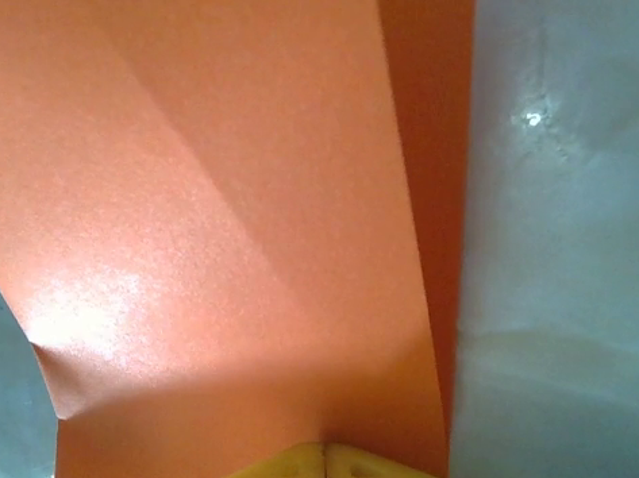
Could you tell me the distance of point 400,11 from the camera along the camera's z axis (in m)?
0.063

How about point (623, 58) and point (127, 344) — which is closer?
point (623, 58)

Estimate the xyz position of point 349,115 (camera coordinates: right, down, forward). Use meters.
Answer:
(0.004, -0.016, 0.069)

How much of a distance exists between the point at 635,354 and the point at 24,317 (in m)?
0.123

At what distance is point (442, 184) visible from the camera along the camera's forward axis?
0.068 meters

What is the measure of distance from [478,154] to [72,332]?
0.307 ft

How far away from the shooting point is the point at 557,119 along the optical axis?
6.3 cm

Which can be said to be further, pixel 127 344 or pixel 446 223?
pixel 127 344

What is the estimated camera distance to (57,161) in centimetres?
9.9

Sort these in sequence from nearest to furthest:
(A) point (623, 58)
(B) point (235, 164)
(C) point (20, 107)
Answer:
(A) point (623, 58) < (B) point (235, 164) < (C) point (20, 107)

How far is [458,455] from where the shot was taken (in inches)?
3.09

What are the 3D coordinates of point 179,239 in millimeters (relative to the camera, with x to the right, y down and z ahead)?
(-24, 0, 90)

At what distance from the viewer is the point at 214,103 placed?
0.255ft

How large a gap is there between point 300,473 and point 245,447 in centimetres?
2.5

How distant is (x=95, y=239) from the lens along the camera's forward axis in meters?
0.101

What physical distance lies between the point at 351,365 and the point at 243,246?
2.5cm

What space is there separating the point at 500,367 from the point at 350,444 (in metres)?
0.029

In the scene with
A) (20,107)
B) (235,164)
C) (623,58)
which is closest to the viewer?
(623,58)

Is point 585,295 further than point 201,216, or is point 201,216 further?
point 201,216

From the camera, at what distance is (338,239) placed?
2.96 inches

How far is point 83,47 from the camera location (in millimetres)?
87

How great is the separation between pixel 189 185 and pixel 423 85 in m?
0.040

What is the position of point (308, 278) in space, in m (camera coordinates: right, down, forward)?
(-0.002, 0.006, 0.080)
